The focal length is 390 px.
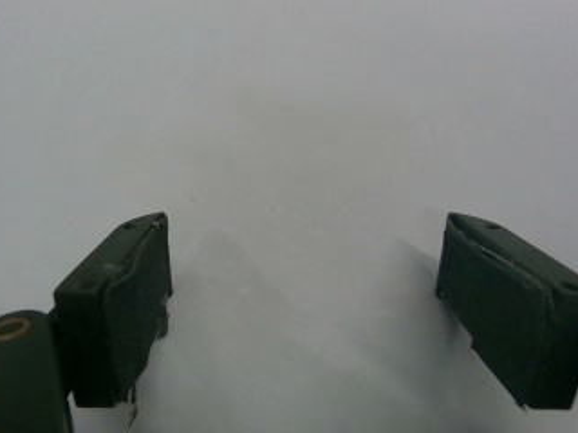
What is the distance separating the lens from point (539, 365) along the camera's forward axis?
66 mm

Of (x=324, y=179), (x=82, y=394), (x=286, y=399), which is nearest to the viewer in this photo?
(x=82, y=394)

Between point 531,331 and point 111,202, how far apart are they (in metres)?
0.112

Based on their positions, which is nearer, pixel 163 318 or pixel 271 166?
pixel 163 318

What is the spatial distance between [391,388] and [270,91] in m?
0.107

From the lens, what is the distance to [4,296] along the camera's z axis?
0.105 m

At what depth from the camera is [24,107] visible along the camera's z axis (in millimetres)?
136

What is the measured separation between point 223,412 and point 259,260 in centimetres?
4.1

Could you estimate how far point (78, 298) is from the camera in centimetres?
6.0

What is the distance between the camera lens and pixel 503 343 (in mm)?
74

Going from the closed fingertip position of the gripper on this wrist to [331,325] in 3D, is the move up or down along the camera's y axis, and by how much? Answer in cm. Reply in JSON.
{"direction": "down", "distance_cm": 2.3}

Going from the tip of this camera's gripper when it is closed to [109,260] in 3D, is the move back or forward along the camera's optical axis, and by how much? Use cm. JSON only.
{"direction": "back", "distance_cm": 4.4}

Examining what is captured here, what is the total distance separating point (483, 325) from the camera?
7.9 cm

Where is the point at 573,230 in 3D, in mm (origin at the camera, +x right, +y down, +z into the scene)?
(89, 4, 126)

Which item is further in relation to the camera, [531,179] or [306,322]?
[531,179]

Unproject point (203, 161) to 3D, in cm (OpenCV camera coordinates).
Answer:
(-2.9, -1.8, 12.9)

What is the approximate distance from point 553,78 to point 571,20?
0.138ft

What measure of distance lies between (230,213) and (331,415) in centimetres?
6.2

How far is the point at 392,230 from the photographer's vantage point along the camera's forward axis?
122 mm

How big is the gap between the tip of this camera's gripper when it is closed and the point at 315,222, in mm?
11

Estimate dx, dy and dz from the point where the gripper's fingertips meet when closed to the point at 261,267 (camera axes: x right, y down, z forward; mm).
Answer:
(-12, 8, 1)

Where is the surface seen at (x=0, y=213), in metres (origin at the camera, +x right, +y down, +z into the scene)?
(-0.089, -0.001, 0.116)

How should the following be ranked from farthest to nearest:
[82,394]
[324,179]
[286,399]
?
[324,179] → [286,399] → [82,394]

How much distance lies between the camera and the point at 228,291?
0.361 ft

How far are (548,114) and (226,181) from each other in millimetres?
121

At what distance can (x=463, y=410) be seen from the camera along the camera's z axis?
100 millimetres

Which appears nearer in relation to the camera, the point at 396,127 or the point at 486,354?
the point at 486,354
